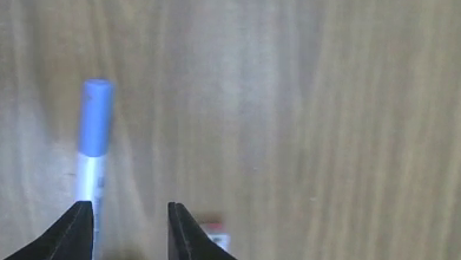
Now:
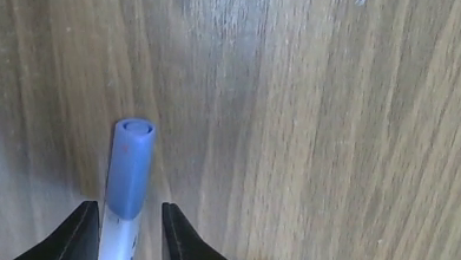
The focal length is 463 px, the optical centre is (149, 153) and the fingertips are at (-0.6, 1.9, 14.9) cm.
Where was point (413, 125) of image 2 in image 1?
[319, 91]
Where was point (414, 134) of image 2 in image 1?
[321, 98]
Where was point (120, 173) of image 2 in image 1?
[87, 118]
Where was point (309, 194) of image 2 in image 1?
[243, 151]
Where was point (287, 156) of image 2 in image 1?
[221, 116]
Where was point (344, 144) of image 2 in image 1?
[265, 105]
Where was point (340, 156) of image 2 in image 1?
[263, 115]
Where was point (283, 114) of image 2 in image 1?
[212, 78]
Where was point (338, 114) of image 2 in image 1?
[256, 80]
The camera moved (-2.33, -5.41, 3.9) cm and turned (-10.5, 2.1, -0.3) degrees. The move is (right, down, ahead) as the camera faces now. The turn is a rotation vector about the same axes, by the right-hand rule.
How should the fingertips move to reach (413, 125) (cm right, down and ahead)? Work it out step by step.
In image 1: (319, 91)
Lens distortion: small
Corrected for the turn = (319, 91) rotated by (10.5, -2.1, 0.3) degrees = (307, 4)
Shift in y = 4 - 125 = -121 px
Pixels from centre = 4 - 153 = -149 px
Depth = (focal length × move down - pixels from centre × move ahead) / shift = (463 × (-5.41) - (-149) × 3.9) / (-121) = (-2504.83 - (-581.1)) / (-121) = -1923.73 / (-121) = 15.9 cm
Right of the camera = (x - centre x) × depth / focal length = (413 - 149) × 15.9 / 463 = 9.1 cm
Down from the camera = (y - centre y) × depth / focal length = (125 - 153) × 15.9 / 463 = -1.0 cm
From the fingertips = (right, down, depth) - fingertips = (9.1, -1.0, 15.9) - (-0.6, 1.9, 14.9) = (9.7, -2.9, 1.0) cm
If I closed now, would that point be between the fingertips? no
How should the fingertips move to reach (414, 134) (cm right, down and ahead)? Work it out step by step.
In image 1: (321, 98)
Lens distortion: small
Corrected for the turn = (321, 98) rotated by (10.5, -2.1, 0.3) degrees = (309, 11)
Shift in y = 11 - 134 = -123 px
Pixels from centre = 11 - 153 = -142 px
Depth = (focal length × move down - pixels from centre × move ahead) / shift = (463 × (-5.41) - (-142) × 3.9) / (-123) = (-2504.83 - (-553.8)) / (-123) = -1951.03 / (-123) = 15.9 cm
Right of the camera = (x - centre x) × depth / focal length = (414 - 149) × 15.9 / 463 = 9.1 cm
Down from the camera = (y - centre y) × depth / focal length = (134 - 153) × 15.9 / 463 = -0.7 cm
From the fingertips = (right, down, depth) - fingertips = (9.1, -0.7, 15.9) - (-0.6, 1.9, 14.9) = (9.7, -2.6, 1.0) cm
If I closed now, would that point be between the fingertips? no
